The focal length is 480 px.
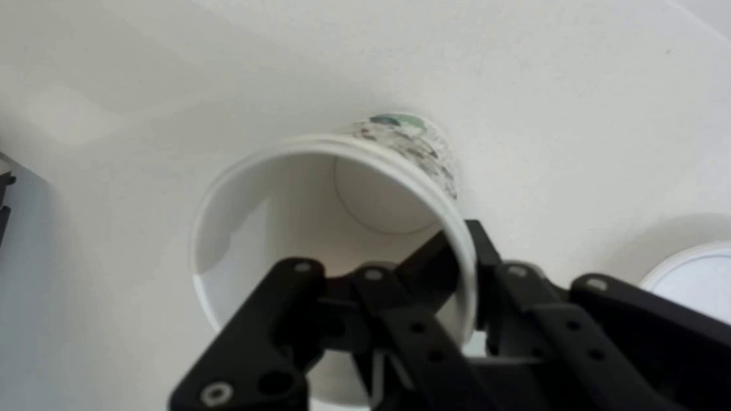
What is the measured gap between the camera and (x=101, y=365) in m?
0.391

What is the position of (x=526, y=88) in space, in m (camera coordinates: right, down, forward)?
(0.081, -0.059, 0.241)

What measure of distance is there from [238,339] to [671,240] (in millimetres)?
246

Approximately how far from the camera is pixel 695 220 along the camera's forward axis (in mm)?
250

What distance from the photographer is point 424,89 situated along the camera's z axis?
0.252 metres

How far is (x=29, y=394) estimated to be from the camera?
16.83 inches

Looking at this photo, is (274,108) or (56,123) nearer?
(274,108)

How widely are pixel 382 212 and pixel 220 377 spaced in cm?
18.5

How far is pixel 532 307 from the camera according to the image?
4.18 inches

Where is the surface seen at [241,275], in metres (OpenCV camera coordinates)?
(-0.046, 0.026, 0.179)

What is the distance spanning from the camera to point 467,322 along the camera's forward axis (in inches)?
3.89

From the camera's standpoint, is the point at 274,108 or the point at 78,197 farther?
the point at 78,197

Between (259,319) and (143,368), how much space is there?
1.089 feet

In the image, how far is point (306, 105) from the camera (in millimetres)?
269

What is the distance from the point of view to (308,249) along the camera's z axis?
218mm

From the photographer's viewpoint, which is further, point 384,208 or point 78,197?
point 78,197

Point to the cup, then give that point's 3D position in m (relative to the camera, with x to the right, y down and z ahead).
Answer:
(308,195), at (-0.027, -0.005, 0.227)
